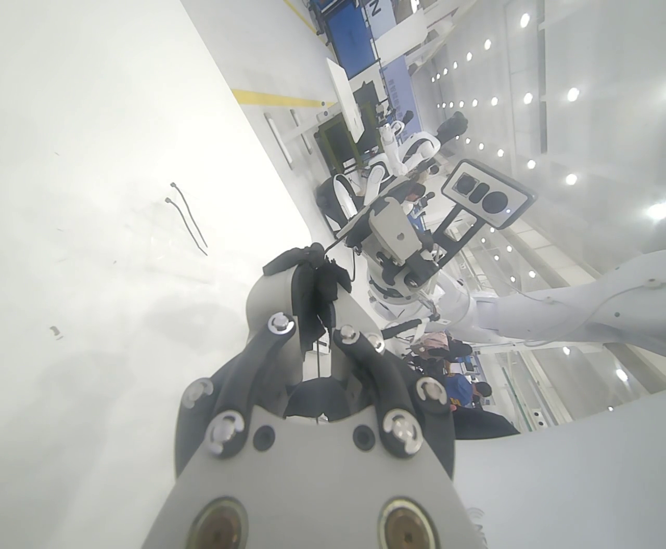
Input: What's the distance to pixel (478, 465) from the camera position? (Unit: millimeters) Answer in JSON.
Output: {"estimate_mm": 226}
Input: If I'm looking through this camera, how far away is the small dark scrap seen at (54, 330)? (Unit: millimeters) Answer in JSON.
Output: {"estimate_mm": 189}
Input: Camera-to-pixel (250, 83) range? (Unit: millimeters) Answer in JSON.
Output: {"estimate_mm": 1894}
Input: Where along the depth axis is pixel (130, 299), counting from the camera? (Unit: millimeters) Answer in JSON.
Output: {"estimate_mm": 241}
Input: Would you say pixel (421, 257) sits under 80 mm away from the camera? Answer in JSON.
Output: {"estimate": false}
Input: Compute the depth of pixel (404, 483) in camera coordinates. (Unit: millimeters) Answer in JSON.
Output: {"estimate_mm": 52}
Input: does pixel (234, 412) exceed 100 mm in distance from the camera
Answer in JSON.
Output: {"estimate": false}
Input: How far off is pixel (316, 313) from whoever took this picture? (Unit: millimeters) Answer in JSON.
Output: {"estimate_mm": 133}
